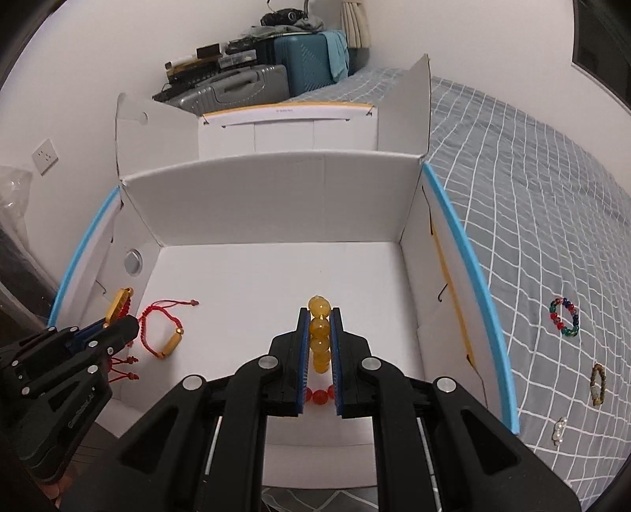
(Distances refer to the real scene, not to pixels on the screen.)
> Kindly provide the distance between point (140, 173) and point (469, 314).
33 cm
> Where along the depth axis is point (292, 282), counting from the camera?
26 cm
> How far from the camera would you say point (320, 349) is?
12 cm
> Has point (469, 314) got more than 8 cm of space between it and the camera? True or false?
True
